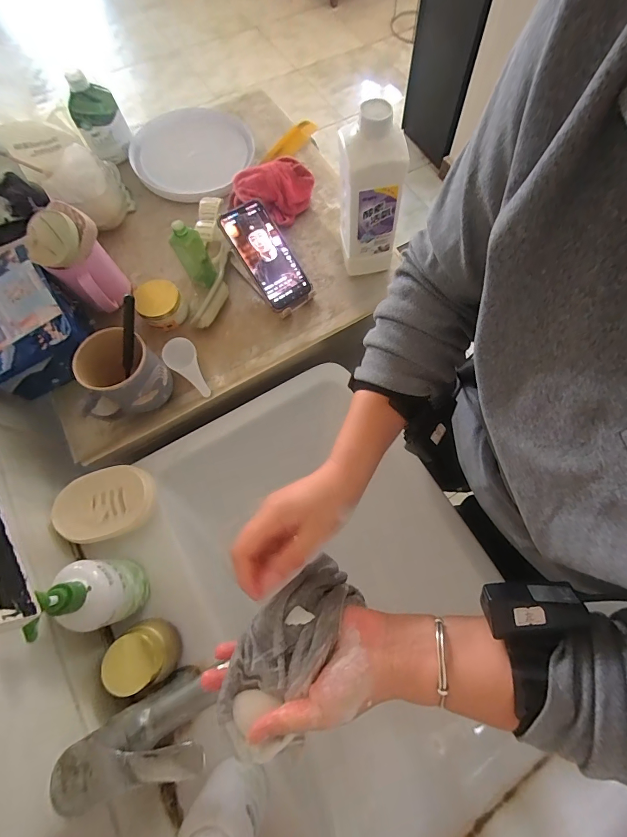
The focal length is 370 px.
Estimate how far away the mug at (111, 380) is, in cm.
50.3
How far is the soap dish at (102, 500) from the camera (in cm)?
49.8
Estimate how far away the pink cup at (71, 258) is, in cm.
53.1
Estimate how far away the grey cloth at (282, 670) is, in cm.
32.0
